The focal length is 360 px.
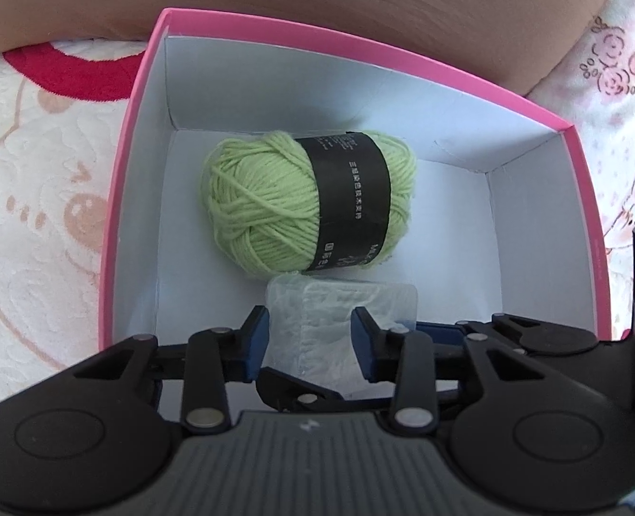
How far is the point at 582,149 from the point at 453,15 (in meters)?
0.136

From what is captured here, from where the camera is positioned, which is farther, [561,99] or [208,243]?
[561,99]

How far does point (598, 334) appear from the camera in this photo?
7.39 inches

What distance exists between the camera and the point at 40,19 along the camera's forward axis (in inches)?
5.96

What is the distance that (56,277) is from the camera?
173mm

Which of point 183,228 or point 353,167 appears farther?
point 183,228

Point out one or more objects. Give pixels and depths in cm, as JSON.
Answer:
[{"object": "green yarn ball", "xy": [256, 204], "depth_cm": 15.5}, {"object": "pink box", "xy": [123, 153], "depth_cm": 10.4}]

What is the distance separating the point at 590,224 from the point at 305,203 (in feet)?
0.679

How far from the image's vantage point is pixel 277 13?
0.627 ft

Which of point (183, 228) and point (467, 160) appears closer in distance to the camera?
point (183, 228)

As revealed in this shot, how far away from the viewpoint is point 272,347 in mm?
153

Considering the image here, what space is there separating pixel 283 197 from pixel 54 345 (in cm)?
16.3

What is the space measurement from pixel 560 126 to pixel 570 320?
0.473ft

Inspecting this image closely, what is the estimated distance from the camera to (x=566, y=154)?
21.5 cm

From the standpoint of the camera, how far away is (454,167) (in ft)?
0.949

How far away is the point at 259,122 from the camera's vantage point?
21.5 cm

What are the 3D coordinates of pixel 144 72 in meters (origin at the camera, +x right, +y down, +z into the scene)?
(-0.066, -0.070, 0.110)

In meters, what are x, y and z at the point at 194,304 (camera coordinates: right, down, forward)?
(-0.072, 0.028, 0.199)
